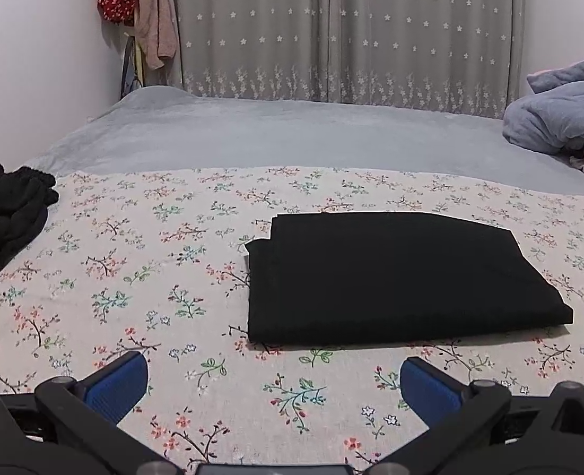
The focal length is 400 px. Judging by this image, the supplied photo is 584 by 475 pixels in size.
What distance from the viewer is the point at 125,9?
1.854m

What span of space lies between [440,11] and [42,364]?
7.894 ft

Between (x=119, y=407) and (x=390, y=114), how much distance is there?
4.100 feet

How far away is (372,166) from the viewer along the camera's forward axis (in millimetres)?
707

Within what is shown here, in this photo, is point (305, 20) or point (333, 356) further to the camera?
point (305, 20)

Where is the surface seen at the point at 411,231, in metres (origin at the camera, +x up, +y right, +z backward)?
(0.008, 0.126, -0.406)

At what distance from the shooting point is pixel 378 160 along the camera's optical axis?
74.2cm

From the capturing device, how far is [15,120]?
1300mm

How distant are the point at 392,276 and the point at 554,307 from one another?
16.4cm

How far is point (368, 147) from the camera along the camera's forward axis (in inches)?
32.30

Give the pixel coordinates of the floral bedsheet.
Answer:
[160, 243]

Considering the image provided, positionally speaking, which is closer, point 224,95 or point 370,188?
point 370,188

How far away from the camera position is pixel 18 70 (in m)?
1.256

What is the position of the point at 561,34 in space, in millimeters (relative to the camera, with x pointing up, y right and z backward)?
(1115, 1455, -1543)

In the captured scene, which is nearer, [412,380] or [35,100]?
[412,380]

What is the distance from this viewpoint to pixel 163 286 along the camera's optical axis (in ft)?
1.240

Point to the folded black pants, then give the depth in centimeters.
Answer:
[393,275], 35.0 centimeters

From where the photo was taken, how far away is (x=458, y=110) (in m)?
2.151

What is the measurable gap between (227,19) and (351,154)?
172.3 centimetres
